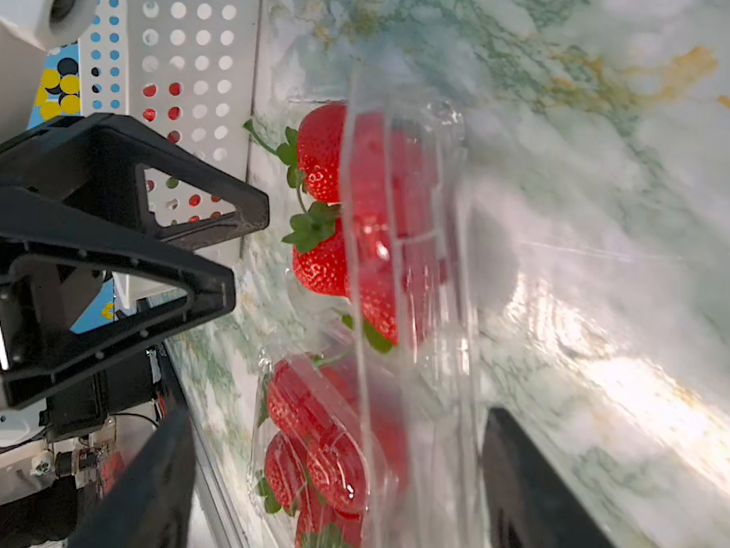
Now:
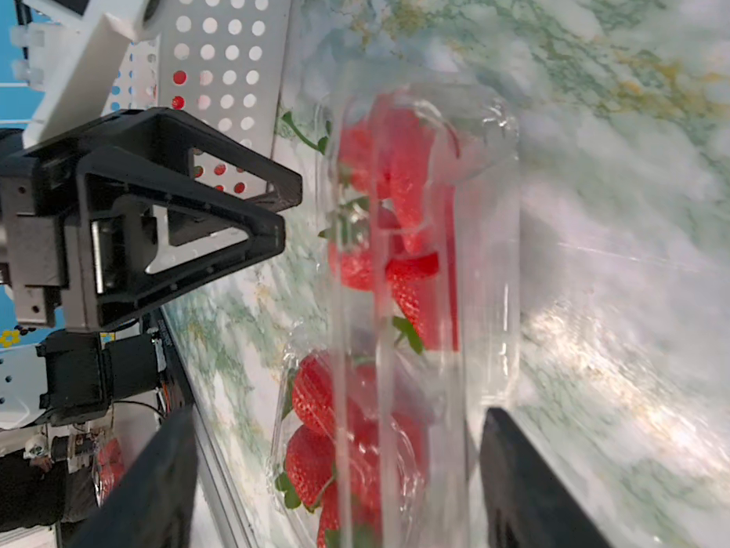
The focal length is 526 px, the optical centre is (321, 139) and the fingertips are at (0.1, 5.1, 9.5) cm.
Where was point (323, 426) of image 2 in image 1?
[294, 429]
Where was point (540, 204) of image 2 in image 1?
[488, 200]
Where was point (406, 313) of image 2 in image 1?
[368, 314]
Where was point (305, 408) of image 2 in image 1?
[278, 413]
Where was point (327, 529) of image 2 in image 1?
[305, 532]
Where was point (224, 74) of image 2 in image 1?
[195, 84]
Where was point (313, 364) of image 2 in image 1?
[286, 368]
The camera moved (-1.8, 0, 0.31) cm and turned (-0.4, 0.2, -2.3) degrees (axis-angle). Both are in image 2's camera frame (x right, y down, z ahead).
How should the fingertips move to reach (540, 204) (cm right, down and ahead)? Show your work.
Same point in image 1: (488, 200)
Lens distortion: small
Corrected for the turn = (488, 200) rotated by (0.4, -0.2, 2.3) degrees = (483, 203)
Disparity in x = 483 − 540 = -57 px
Pixels from centre = 483 − 321 = 162 px
Depth = (focal length × move right − pixels from centre × move ahead) ÷ disparity = (526 × (-1.8) − 162 × 0.31) ÷ (-57) = (-946.8 − 50.22) ÷ (-57) = -997.02 ÷ (-57) = 17.5 cm
Right of the camera ≈ 7.3 cm
Down from the camera ≈ 2.0 cm
From the fingertips = (right, down, depth) − fingertips = (7.3, 2.0, 17.5) − (0.1, 5.1, 9.5) = (7.2, -3.1, 8.0) cm
Would closing now pinch that exact spot? no
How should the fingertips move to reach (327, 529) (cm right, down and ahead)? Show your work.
Same point in image 1: (305, 532)
Lens distortion: small
Corrected for the turn = (305, 532) rotated by (0.4, -0.2, 2.3) degrees = (288, 525)
Disparity in x = 288 − 327 = -39 px
Pixels from centre = 288 − 321 = -33 px
Depth = (focal length × move right − pixels from centre × move ahead) ÷ disparity = (526 × (-1.8) − (-33) × 0.31) ÷ (-39) = (-946.8 − (-10.23)) ÷ (-39) = -936.57 ÷ (-39) = 24.0 cm
Right of the camera ≈ 0.3 cm
Down from the camera ≈ 16.7 cm
From the fingertips = (right, down, depth) − fingertips = (0.3, 16.7, 24.0) − (0.1, 5.1, 9.5) = (0.2, 11.6, 14.5) cm
Would closing now pinch that exact spot? no
